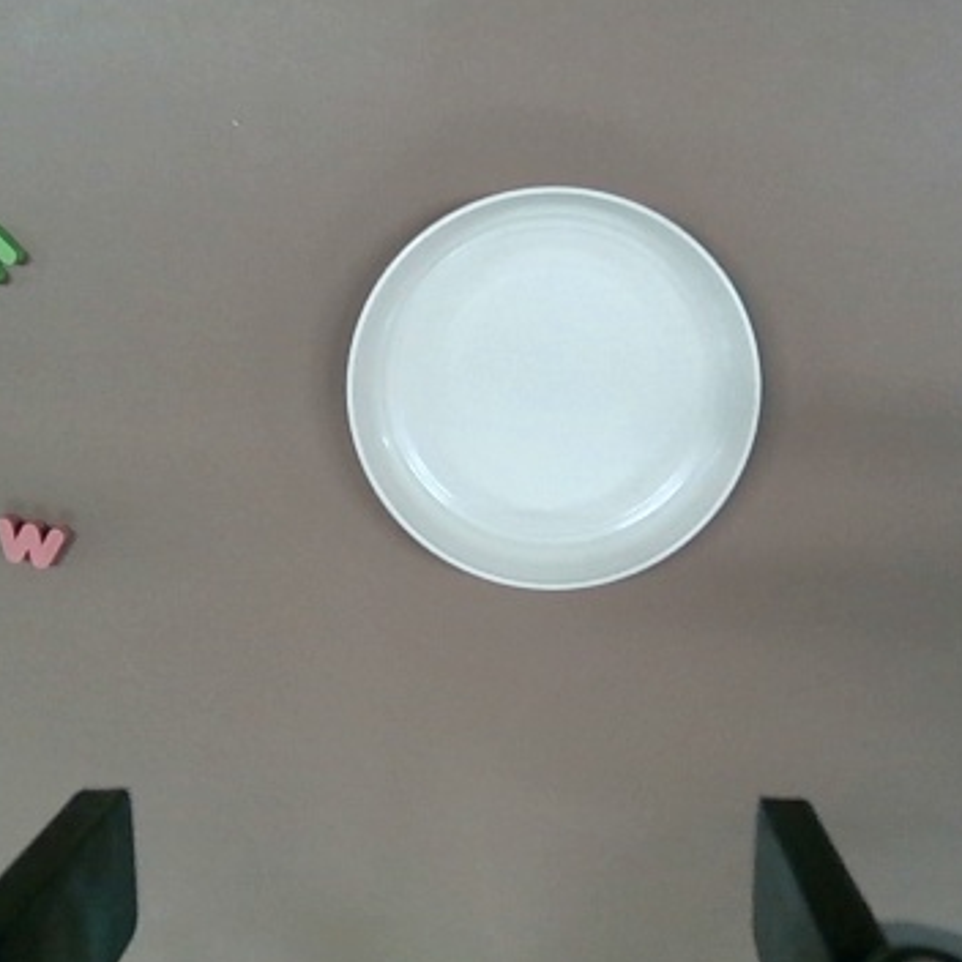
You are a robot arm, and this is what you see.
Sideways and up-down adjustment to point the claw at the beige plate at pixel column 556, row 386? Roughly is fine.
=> Jog 0.03 m to the right and 0.04 m up.
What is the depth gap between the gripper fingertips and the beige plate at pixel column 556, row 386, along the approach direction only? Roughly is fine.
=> The beige plate at pixel column 556, row 386 is 0.37 m ahead.
